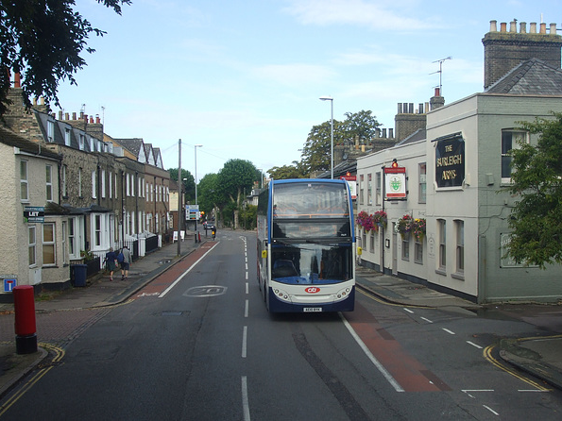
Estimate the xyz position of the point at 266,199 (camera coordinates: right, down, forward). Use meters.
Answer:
(-0.48, -0.37, 17.82)

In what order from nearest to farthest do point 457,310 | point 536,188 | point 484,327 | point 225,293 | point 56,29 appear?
1. point 56,29
2. point 536,188
3. point 484,327
4. point 457,310
5. point 225,293

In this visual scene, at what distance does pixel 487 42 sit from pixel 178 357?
19.9m

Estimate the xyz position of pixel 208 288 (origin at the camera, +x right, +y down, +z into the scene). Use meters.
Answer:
(-3.43, 3.67, 24.77)

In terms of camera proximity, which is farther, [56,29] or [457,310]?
[457,310]

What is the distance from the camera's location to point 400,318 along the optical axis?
17272mm

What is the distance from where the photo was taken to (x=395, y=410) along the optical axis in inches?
337

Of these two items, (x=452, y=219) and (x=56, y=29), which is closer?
(x=56, y=29)

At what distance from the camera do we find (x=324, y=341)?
45.6 feet

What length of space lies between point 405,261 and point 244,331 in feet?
48.5

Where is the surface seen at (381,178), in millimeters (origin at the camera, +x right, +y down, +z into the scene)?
(6073, -1918, 31806)

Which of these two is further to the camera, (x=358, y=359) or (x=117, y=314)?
(x=117, y=314)

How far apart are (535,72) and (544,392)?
1656 cm

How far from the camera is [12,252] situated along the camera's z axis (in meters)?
20.0

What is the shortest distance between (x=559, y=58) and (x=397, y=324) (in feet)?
52.0

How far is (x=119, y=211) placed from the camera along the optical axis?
126 ft

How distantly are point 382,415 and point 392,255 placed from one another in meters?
22.2

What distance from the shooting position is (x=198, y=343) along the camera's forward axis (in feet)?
44.6

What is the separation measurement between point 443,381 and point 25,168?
18232 millimetres

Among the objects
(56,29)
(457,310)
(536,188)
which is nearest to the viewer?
(56,29)

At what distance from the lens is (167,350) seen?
1281cm

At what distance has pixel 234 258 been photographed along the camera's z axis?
138 feet

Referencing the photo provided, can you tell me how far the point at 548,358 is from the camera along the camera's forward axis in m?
11.8
